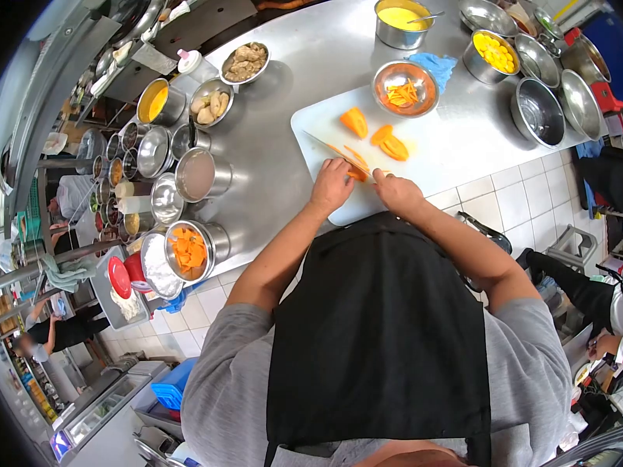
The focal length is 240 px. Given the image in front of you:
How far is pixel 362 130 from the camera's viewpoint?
0.560 meters

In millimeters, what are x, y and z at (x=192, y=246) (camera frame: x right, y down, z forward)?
(-331, 33, 601)

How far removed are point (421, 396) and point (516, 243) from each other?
156.3 cm

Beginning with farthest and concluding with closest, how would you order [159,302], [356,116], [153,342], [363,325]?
[153,342] → [159,302] → [356,116] → [363,325]

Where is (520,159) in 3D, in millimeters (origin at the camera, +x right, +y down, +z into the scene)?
(660, -245, 516)

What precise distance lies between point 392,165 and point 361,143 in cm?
10.0

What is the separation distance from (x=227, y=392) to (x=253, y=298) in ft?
0.652

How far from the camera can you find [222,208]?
27.84 inches

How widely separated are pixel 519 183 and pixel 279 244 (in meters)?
1.562

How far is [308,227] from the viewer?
51.3 cm

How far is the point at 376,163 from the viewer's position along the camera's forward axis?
58.3cm

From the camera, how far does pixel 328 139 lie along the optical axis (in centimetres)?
58.5

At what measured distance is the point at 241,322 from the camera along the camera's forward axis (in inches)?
12.27

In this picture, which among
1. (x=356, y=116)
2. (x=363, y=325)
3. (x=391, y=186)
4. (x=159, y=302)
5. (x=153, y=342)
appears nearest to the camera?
(x=363, y=325)

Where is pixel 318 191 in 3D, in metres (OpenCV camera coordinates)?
(0.016, -0.095, 0.541)

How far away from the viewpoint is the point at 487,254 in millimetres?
335

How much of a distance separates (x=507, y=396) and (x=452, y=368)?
0.070 m

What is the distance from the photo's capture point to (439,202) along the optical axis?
1252 mm

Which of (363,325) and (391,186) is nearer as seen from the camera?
(363,325)

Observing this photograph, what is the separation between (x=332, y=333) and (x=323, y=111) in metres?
0.545

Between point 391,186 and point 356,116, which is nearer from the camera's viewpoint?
point 391,186

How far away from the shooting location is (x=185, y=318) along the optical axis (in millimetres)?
1717

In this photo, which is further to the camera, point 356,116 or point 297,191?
point 297,191
